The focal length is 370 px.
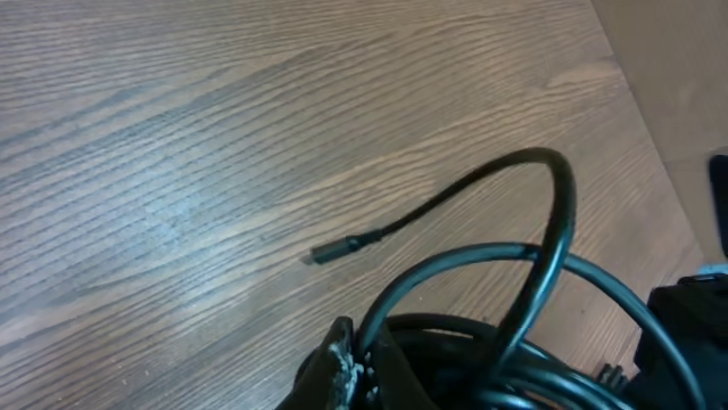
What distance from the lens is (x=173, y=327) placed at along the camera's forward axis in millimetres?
253

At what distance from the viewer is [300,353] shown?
293 millimetres

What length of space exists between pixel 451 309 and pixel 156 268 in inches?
10.58

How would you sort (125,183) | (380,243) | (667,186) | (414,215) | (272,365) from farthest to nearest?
(667,186) > (414,215) > (380,243) > (272,365) > (125,183)

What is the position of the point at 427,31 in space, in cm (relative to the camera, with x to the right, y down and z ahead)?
(7.4, -20.8, 44.1)

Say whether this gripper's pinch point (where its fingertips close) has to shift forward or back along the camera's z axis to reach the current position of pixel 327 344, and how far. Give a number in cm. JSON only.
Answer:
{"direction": "back", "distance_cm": 2.0}

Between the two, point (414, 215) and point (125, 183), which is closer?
point (125, 183)

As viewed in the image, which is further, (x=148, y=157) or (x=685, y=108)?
(x=685, y=108)

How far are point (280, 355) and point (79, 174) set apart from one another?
0.622 feet

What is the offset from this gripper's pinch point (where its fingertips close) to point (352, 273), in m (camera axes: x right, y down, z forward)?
(-0.011, 0.027, 0.234)

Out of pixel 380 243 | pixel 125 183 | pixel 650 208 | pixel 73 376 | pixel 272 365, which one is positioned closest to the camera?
pixel 73 376

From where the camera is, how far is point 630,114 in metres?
0.665

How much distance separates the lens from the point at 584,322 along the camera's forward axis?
1.574ft

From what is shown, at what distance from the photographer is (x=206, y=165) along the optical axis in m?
0.286

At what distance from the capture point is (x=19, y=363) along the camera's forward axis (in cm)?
21.3

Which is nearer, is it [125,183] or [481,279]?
[125,183]

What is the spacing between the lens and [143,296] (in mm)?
249

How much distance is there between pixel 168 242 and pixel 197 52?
0.155 metres

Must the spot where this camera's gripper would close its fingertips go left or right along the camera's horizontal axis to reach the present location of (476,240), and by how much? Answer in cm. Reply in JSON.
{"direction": "right", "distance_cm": 12.5}

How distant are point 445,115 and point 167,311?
1.104 ft

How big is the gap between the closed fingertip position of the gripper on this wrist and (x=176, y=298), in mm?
211

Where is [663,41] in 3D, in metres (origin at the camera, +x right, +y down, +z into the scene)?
(0.509, -0.279, 0.624)

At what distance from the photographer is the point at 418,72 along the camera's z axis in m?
0.419

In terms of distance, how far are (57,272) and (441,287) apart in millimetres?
310

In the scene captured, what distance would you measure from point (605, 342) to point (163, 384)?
0.528 m

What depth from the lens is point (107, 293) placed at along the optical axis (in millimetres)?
239

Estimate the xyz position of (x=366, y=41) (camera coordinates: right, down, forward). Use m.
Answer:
(0.002, -0.174, 0.391)
